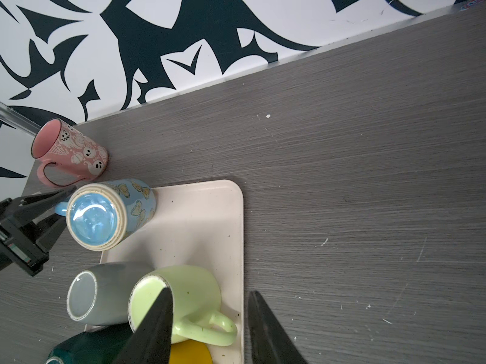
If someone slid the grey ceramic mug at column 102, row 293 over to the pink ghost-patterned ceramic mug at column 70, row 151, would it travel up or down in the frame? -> up
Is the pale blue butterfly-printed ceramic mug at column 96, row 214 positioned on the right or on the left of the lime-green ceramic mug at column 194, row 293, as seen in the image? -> left
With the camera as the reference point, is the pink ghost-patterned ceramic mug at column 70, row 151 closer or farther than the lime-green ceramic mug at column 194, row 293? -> farther
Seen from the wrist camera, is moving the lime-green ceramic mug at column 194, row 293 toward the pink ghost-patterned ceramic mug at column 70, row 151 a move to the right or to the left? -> left
